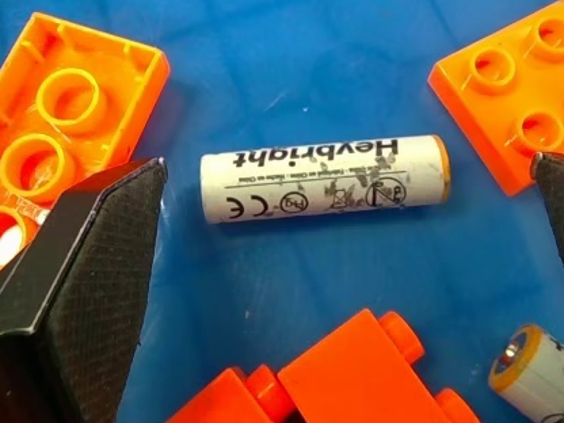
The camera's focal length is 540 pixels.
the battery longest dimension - 49 mm.
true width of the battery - 14 mm.
